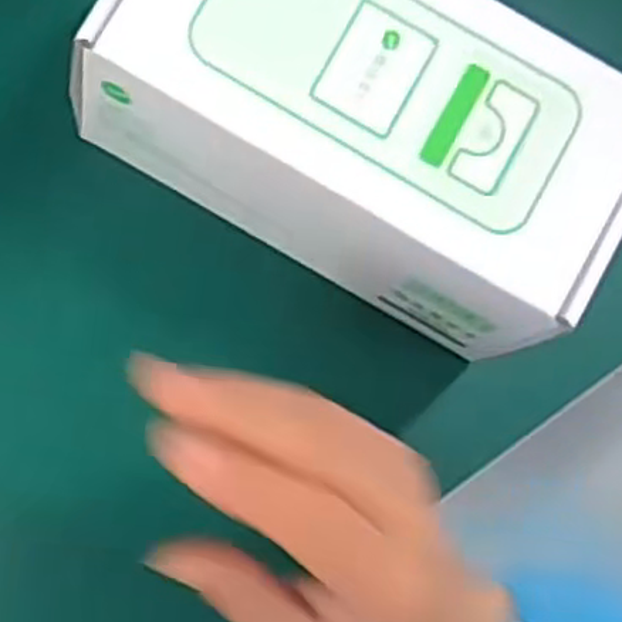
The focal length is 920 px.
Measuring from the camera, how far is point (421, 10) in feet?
1.08

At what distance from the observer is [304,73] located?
1.036 feet

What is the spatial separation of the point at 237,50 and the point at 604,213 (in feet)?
0.43

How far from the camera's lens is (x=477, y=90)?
0.33m

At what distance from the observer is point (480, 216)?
1.052ft

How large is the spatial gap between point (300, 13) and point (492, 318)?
0.402 feet

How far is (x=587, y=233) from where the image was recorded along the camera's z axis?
12.90 inches

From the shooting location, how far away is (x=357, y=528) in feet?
0.85

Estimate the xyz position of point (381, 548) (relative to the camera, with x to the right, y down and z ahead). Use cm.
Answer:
(2.0, 6.9, 26.8)

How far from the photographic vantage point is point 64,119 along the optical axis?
0.37 metres

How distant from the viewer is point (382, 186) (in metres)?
0.32

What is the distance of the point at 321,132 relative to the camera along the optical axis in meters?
0.32

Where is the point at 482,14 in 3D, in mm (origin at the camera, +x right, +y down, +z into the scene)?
(53, -95, 336)

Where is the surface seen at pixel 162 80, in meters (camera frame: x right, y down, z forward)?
(-0.049, -0.074, 0.307)
